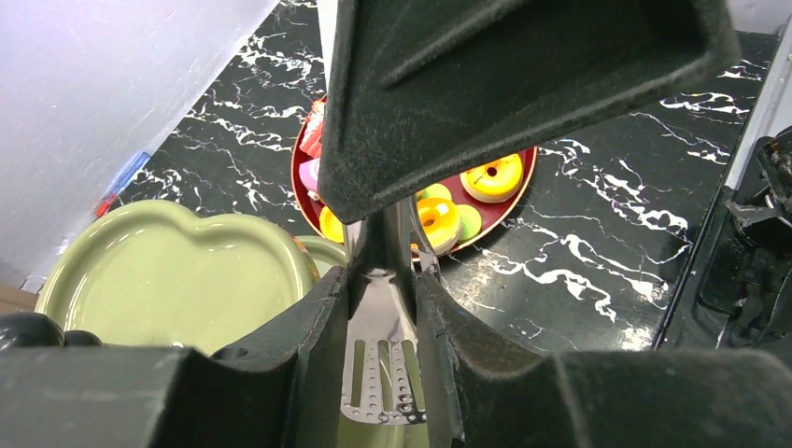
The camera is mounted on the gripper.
Query: Left/right offset of the black knob at (28, 329) with respect to the end effector, in inches? Reply in plain English.
Result: Centering the tool tip on the black knob at (28, 329) calls for a sideways translation of 5 inches left.
